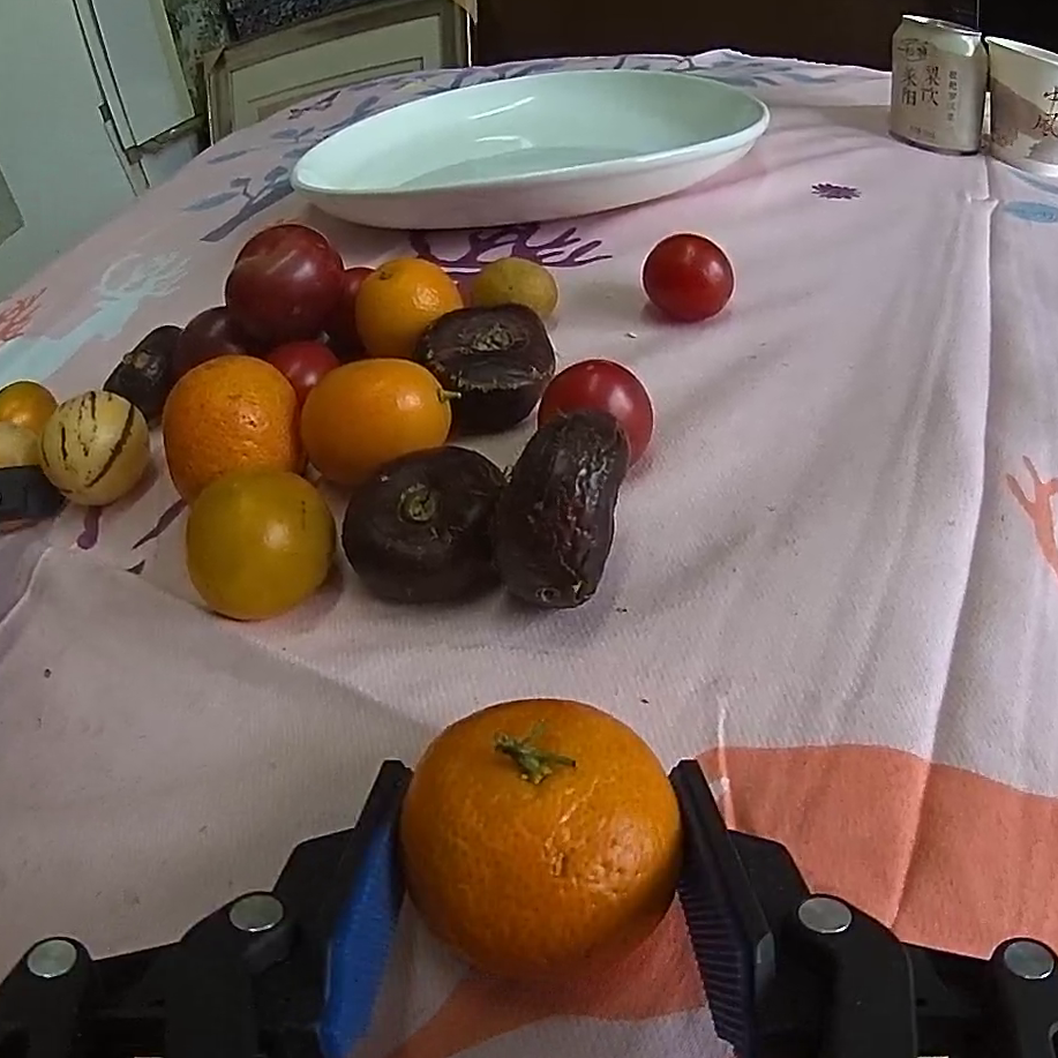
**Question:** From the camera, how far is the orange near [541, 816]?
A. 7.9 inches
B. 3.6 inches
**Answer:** B

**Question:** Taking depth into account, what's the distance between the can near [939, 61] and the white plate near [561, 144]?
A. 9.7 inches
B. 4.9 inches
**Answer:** A

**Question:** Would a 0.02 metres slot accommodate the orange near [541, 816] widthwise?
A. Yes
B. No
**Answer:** B

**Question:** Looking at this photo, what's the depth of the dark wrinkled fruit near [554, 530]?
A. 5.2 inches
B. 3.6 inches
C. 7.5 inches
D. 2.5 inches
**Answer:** A

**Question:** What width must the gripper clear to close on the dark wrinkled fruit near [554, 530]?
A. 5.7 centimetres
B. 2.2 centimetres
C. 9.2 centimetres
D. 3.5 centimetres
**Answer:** B

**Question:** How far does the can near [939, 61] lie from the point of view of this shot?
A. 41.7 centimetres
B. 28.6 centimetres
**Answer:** B

